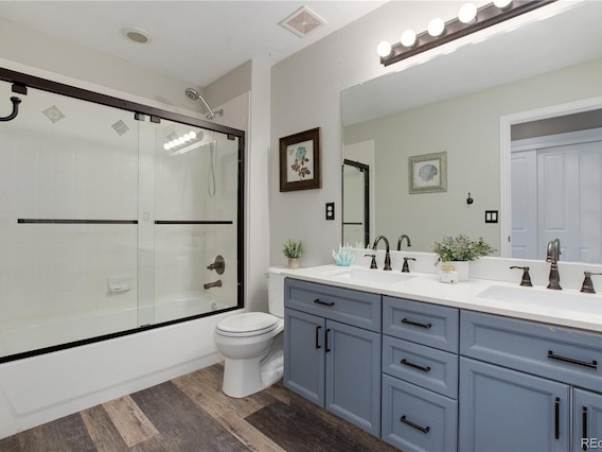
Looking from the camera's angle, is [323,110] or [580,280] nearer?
[580,280]

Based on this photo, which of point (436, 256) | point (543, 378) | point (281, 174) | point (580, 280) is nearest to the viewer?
point (543, 378)

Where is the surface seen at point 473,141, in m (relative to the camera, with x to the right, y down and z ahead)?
(0.94, -0.46, 1.67)

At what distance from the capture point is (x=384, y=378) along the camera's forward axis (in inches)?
56.3

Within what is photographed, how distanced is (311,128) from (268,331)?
60.8 inches

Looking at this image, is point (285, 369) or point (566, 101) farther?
point (285, 369)

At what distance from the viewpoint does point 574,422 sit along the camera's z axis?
96 cm

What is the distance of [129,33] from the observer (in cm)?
240

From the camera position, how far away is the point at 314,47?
2.46 meters

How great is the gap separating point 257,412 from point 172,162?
2.06m

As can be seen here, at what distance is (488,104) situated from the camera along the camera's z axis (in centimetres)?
162

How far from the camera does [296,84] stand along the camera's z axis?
260 centimetres

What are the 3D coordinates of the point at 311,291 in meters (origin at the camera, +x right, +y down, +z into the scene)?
(0.06, 0.37, 1.78)

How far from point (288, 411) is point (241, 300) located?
113 cm

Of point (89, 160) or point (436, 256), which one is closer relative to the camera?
point (436, 256)

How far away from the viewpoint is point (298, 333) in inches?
72.8

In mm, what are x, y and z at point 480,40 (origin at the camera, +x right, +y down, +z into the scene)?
(956, -983, 1627)

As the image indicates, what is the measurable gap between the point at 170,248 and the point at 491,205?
2405 millimetres

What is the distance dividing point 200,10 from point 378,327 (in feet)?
7.50

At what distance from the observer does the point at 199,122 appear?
2606 millimetres

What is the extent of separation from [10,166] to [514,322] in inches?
115

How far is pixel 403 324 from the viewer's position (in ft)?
4.52

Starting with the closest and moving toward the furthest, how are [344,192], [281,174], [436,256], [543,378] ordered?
1. [543,378]
2. [436,256]
3. [344,192]
4. [281,174]
